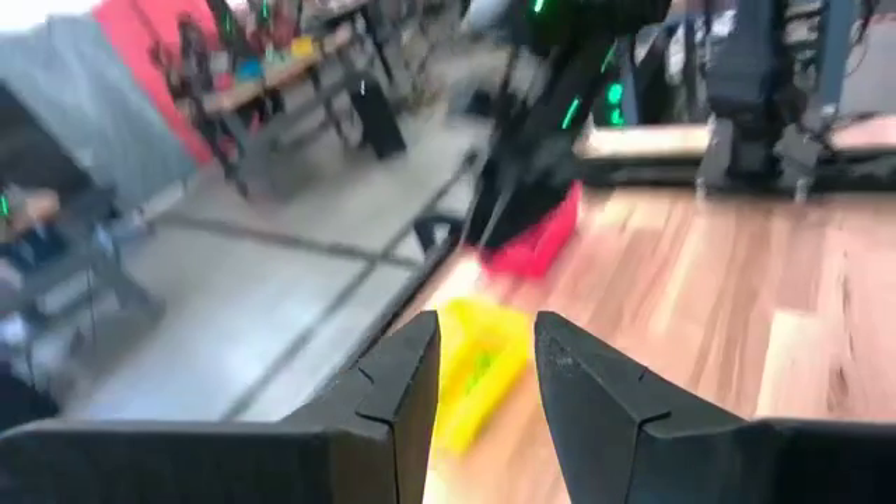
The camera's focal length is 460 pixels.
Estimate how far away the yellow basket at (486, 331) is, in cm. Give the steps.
True size: about 12.8 cm
Opposite edges: (482, 426), (485, 302)
Apparent size = sqrt((485 - 482)^2 + (426 - 302)^2) = 124 px
Depth = focal length * true size / apparent size = 460 * 12.8 / 124 = 47.5 cm
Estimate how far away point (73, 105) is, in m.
3.740
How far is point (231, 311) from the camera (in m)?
2.534
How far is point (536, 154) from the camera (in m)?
0.330
